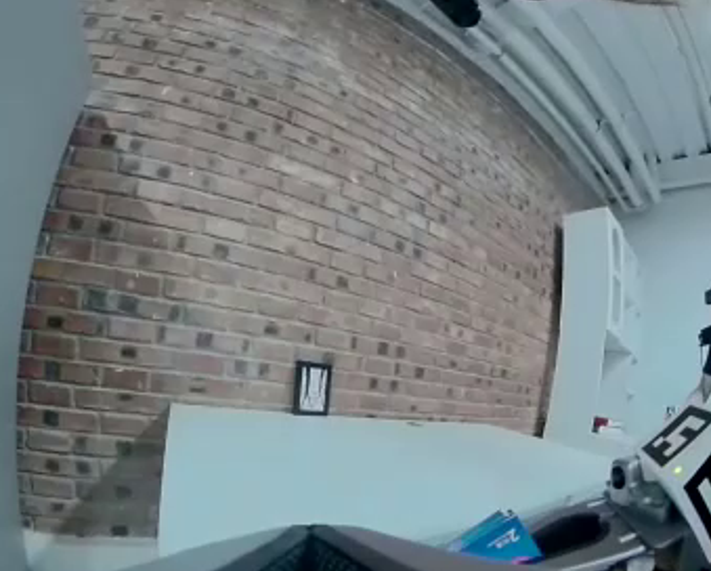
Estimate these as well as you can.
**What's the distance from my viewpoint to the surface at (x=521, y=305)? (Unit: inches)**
Depth: 59.5 in.

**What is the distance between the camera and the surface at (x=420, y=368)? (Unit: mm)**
About 1103 mm from the camera.

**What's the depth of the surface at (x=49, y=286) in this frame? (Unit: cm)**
It's about 54.6 cm away.

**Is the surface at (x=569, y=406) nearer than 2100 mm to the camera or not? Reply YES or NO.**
YES

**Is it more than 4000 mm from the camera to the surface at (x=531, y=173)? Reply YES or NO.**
NO

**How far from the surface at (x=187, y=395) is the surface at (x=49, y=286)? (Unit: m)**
About 0.436 m apart.

